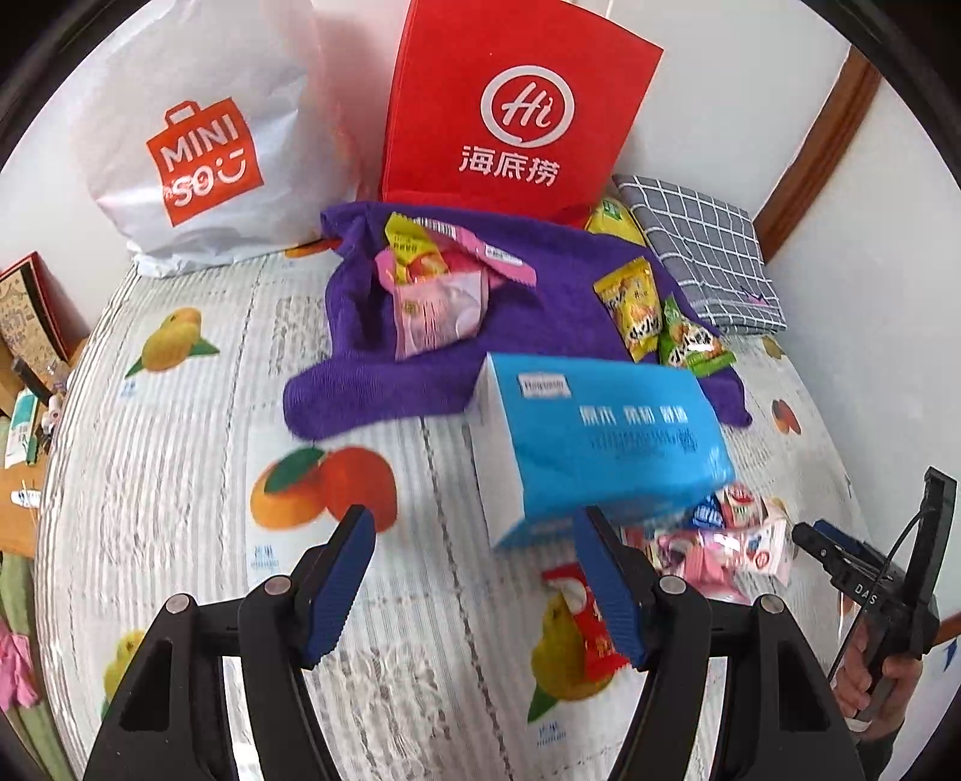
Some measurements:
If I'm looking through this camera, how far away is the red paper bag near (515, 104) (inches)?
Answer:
Approximately 9.0 inches.
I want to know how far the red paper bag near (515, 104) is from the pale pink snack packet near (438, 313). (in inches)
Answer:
Approximately 8.2 inches.
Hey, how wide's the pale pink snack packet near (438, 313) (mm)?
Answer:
Approximately 44 millimeters.
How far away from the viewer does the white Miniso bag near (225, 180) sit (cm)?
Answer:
Approximately 19.1 centimeters.
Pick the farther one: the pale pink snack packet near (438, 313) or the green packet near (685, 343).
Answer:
The green packet.
